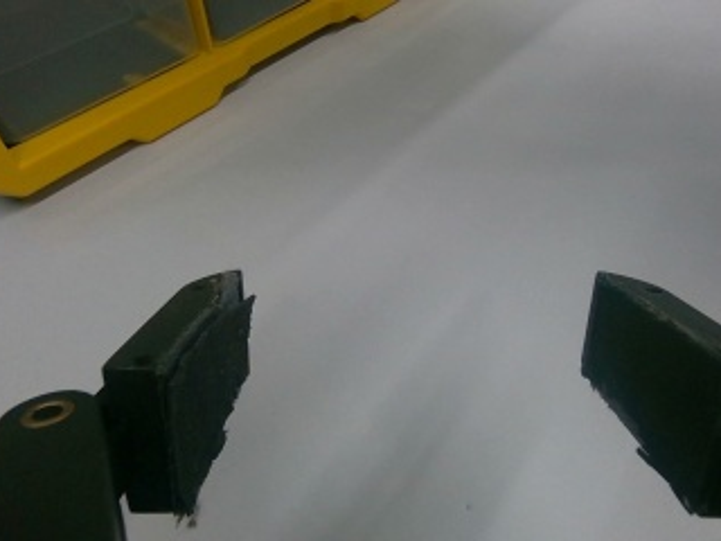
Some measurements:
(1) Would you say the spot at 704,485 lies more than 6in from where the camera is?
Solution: no
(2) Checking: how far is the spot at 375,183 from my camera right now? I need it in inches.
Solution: Looks like 10.4in.
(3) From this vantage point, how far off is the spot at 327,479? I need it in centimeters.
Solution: About 17.4cm.
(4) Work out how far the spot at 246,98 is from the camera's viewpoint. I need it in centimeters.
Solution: It's roughly 30.7cm from the lens.
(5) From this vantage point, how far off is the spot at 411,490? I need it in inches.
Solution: 6.8in, roughly.
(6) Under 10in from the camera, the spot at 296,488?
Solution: yes
